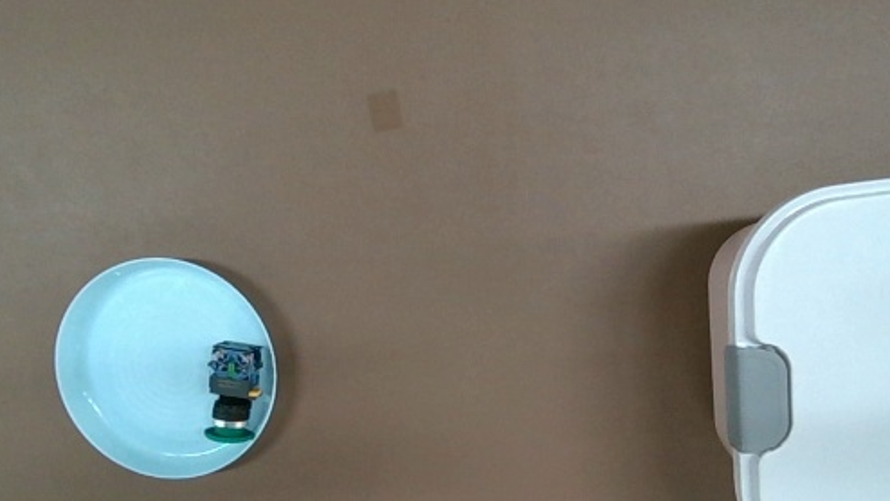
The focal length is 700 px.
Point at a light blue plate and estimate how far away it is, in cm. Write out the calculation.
Position in the image: (143, 327)
Edges: (165, 258), (165, 476)
Span in pixels = 476 − 258 = 218 px
Physical span ≈ 18.4 cm
Depth = focal length × physical span / span in pixels = 700 × 18.4 / 218 = 59.1 cm
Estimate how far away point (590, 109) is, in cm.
54.0
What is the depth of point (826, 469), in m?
0.42
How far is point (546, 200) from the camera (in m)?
0.55
